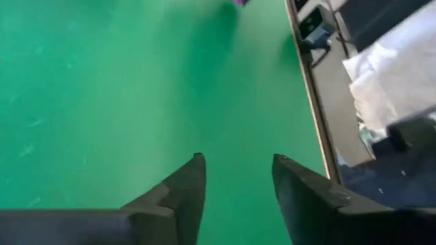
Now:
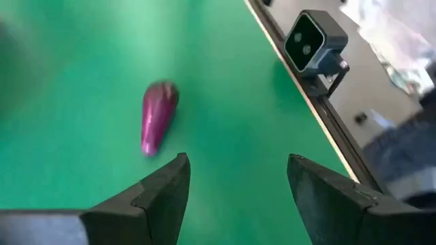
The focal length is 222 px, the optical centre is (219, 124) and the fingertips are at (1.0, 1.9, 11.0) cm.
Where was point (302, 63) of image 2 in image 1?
[305, 35]
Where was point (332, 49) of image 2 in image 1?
[325, 32]
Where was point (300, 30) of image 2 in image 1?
[311, 16]
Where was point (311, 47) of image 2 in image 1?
[314, 26]
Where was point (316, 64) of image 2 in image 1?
[313, 39]
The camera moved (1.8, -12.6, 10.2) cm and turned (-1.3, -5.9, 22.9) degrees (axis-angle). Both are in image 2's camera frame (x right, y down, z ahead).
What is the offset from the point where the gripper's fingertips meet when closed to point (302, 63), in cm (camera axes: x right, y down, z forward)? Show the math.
Same point in image 1: (305, 35)
Lens distortion: small
Corrected for the turn = (305, 35) rotated by (1.3, 5.9, -22.9) degrees = (288, -7)
Shift in y = -7 - 63 = -70 px
Pixels from centre = -7 - 124 = -131 px
Depth = (focal length * move down - pixels from centre * move ahead) / shift = (222 * (-12.6) - (-131) * 10.2) / (-70) = (-2797.2 - (-1336.2)) / (-70) = -1461 / (-70) = 20.9 cm
Right of the camera = (x - centre x) * depth / focal length = (302 - 219) * 20.9 / 222 = 7.8 cm
Down from the camera = (y - centre y) * depth / focal length = (63 - 124) * 20.9 / 222 = -5.7 cm
From the fingertips = (right, down, depth) - fingertips = (7.8, -5.7, 20.9) - (1.0, 1.9, 11.0) = (6.8, -7.6, 9.9) cm
Would the fingertips close on that exact spot? no
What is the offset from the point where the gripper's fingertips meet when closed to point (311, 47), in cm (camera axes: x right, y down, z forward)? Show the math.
Same point in image 1: (314, 26)
Lens distortion: small
Corrected for the turn = (314, 26) rotated by (1.3, 5.9, -22.9) degrees = (293, -20)
Shift in y = -20 - 47 = -67 px
Pixels from centre = -20 - 124 = -144 px
Depth = (focal length * move down - pixels from centre * move ahead) / shift = (222 * (-12.6) - (-144) * 10.2) / (-67) = (-2797.2 - (-1468.8)) / (-67) = -1328.4 / (-67) = 19.8 cm
Right of the camera = (x - centre x) * depth / focal length = (311 - 219) * 19.8 / 222 = 8.2 cm
Down from the camera = (y - centre y) * depth / focal length = (47 - 124) * 19.8 / 222 = -6.9 cm
From the fingertips = (right, down, depth) - fingertips = (8.2, -6.9, 19.8) - (1.0, 1.9, 11.0) = (7.2, -8.8, 8.8) cm
Would the fingertips close on that exact spot? no
